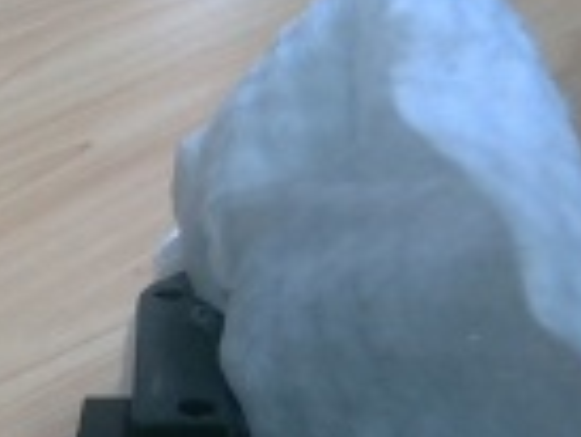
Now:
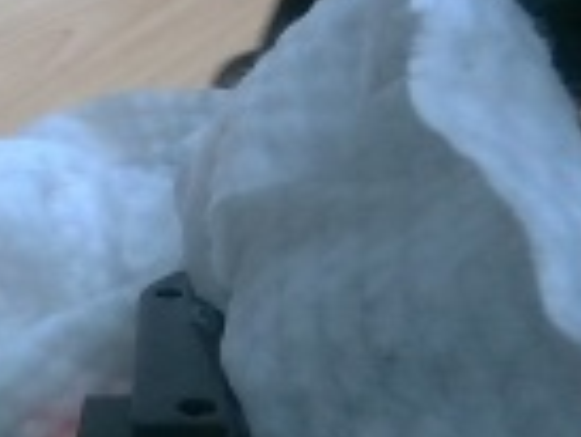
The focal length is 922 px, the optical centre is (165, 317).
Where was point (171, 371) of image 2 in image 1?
on the gripper
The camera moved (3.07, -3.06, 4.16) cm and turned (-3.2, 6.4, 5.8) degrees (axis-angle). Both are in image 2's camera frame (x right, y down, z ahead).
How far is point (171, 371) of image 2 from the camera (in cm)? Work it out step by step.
Match in image 1: it moves with the camera, so can't triangulate
Depth by eye: about 8.8 cm
